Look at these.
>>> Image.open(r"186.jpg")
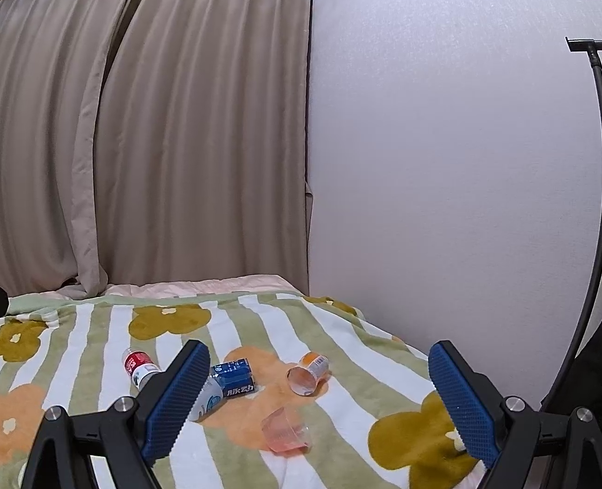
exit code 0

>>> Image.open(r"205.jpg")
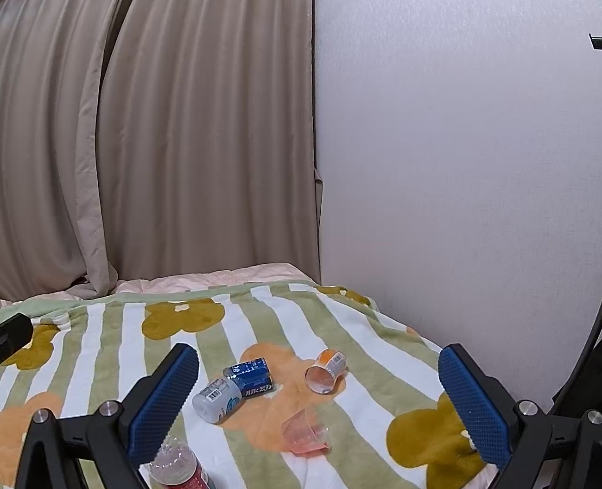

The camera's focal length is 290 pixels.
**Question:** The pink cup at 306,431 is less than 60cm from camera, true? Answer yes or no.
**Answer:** yes

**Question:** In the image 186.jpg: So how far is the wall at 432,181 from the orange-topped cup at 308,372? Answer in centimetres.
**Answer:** Between the wall at 432,181 and the orange-topped cup at 308,372, the distance is 58.5cm.

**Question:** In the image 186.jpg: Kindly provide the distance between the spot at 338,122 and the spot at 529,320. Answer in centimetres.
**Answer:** The actual distance between the spot at 338,122 and the spot at 529,320 is close to 99.4cm.

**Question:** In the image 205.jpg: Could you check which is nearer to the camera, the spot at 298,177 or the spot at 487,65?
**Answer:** Between the spot at 298,177 and the spot at 487,65, the one closer to the camera is the spot at 487,65.

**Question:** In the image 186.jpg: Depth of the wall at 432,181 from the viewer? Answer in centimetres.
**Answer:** From the look of it, the wall at 432,181 is 71.2cm from the camera.

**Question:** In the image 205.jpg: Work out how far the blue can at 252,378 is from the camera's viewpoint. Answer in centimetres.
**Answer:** The range from the camera to the blue can at 252,378 is 46.1cm.

